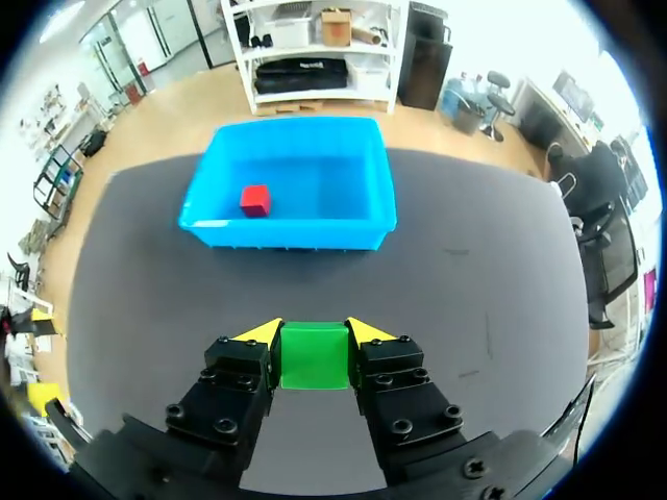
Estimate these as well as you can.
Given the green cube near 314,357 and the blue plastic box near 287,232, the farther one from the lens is the blue plastic box.
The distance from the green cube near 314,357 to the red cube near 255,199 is 21.3 centimetres.
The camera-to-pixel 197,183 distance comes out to 22.8 centimetres.
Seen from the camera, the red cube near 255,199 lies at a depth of 26.0 centimetres.
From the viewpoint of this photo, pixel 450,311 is 22.5 centimetres away.
